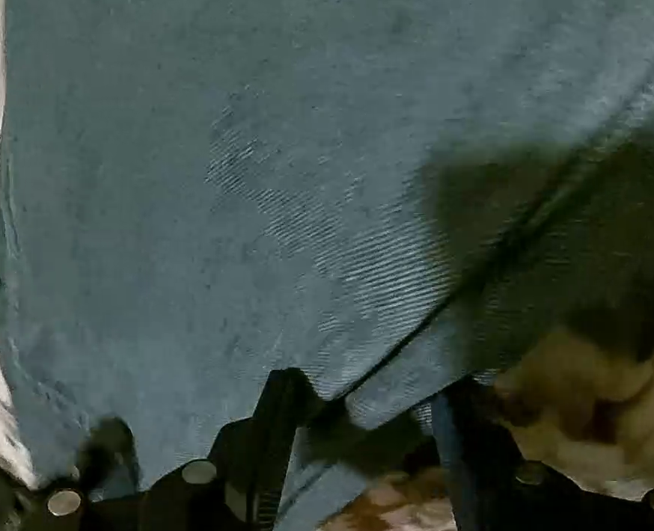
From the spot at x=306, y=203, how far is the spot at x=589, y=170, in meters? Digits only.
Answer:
0.067
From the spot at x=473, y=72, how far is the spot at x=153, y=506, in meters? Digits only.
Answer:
0.104
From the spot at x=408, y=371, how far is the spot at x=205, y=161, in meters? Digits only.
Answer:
0.083
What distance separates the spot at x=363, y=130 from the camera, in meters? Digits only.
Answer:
0.101
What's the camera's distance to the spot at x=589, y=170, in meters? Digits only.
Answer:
0.079
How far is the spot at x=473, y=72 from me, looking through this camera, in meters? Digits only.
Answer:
0.086
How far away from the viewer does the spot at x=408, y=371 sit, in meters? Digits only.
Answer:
0.106
